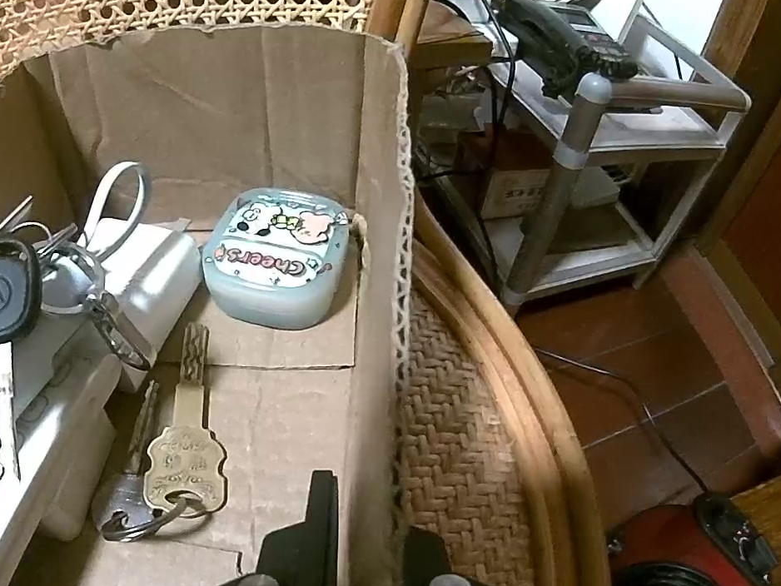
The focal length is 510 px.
(1) Is it accurate to tell a viewer of this photo that the grey-green pouch sits on the right side of the phone?
[A] yes
[B] no
Solution: B
(2) For an observer way out past the phone and the grey-green pouch, facing the camera, which would be the foreground object, the phone or the grey-green pouch?
[A] the grey-green pouch
[B] the phone
Solution: B
(3) If the gripper is at the image centre, which way, left or right, must it move in the image to reach the white case at x=19, y=404?
[A] left
[B] right
Solution: A
(4) In 'from the camera, the phone is on the ___ of the grey-green pouch', which option is incorrect, right or left?
[A] left
[B] right
Solution: A
(5) If the camera fired its flash, would the phone catch more of that light than the grey-green pouch?
[A] yes
[B] no
Solution: B
